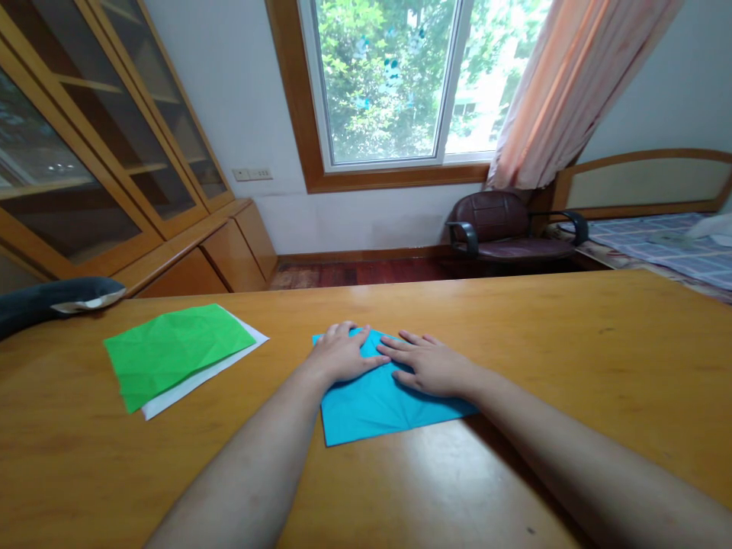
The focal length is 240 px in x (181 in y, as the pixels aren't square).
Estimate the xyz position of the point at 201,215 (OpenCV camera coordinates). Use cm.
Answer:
(-84.1, -40.3, 115.1)

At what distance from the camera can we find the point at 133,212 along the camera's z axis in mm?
742

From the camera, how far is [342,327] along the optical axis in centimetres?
43.0

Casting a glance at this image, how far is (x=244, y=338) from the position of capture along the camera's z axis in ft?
1.420

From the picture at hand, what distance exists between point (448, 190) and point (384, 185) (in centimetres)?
42.7

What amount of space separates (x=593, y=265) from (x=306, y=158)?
1846mm

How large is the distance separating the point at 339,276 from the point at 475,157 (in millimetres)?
1381

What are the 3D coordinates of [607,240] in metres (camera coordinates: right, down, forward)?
(1.334, -0.255, 1.445)

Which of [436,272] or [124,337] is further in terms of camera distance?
[436,272]

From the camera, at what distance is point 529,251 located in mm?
1338

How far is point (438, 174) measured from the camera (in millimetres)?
1568

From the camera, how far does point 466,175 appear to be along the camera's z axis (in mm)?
1589

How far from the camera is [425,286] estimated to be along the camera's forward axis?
57.4 cm

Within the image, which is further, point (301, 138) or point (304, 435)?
point (301, 138)

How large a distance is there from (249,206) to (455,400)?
1.673 m

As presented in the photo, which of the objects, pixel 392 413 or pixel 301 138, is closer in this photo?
pixel 392 413

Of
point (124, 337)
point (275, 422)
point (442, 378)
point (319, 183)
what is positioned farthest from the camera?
point (319, 183)

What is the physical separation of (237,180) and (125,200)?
0.921 m

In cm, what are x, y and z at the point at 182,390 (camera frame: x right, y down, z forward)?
(-28.6, 24.1, 34.8)

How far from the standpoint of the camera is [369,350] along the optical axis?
0.421 meters

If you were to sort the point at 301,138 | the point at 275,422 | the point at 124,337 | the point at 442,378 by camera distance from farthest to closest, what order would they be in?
the point at 301,138 > the point at 124,337 > the point at 442,378 > the point at 275,422

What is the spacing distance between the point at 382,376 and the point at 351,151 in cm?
555.6

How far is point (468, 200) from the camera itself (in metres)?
1.648
